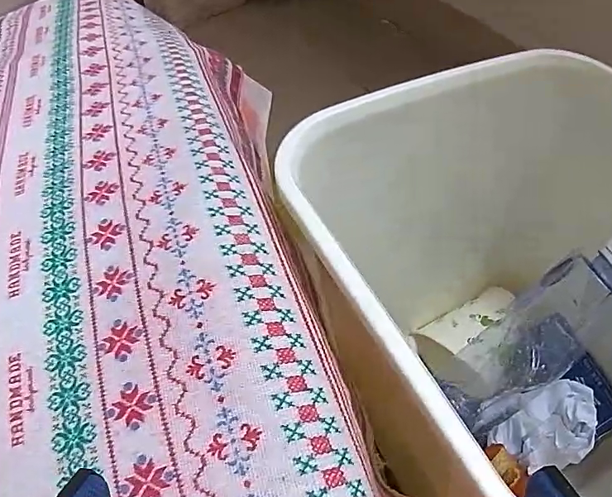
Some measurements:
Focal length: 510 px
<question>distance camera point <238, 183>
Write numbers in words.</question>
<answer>twenty-three centimetres</answer>
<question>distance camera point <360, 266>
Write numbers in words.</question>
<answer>thirty-two centimetres</answer>
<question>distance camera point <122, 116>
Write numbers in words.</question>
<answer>twenty-eight centimetres</answer>
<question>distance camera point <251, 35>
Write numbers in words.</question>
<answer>eighty-eight centimetres</answer>
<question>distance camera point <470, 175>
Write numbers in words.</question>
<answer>thirty-two centimetres</answer>
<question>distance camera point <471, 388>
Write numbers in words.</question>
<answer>thirty-seven centimetres</answer>
